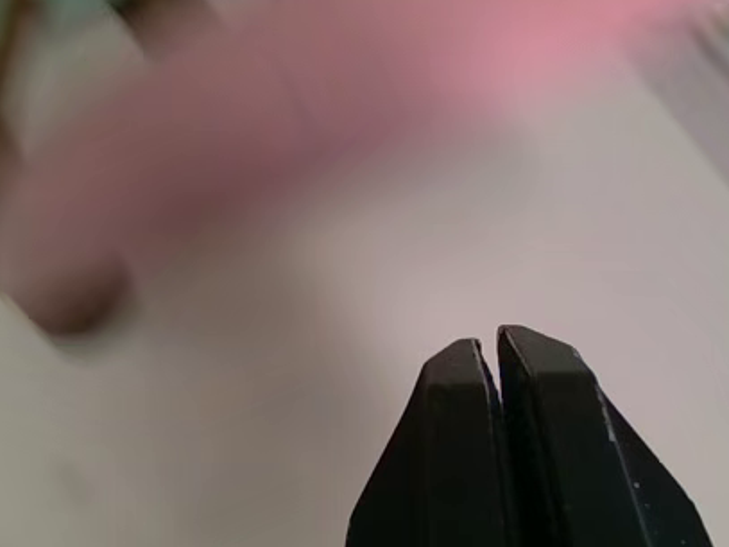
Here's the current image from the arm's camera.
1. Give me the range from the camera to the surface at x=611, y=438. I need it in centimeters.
6.6 cm.
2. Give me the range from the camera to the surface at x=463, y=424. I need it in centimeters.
7.1 cm.
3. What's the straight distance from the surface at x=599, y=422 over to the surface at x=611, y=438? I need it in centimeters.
0.2 cm.
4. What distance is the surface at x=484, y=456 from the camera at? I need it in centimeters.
6.7 cm.
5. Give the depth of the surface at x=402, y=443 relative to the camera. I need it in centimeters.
7.2 cm.
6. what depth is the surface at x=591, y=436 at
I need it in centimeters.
6.7 cm.
